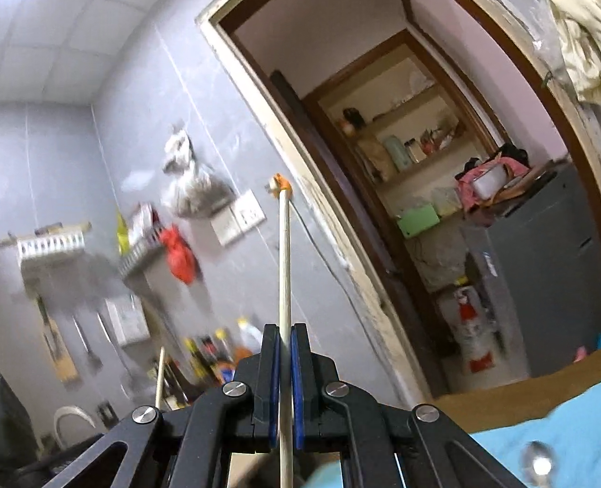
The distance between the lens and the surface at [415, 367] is 0.68 m.
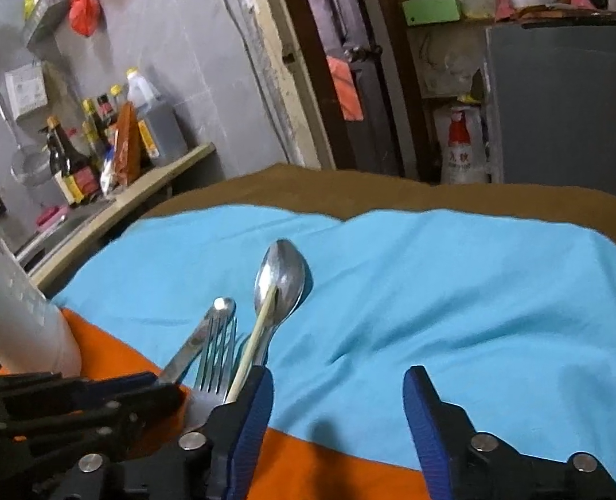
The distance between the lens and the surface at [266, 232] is 0.26 m.
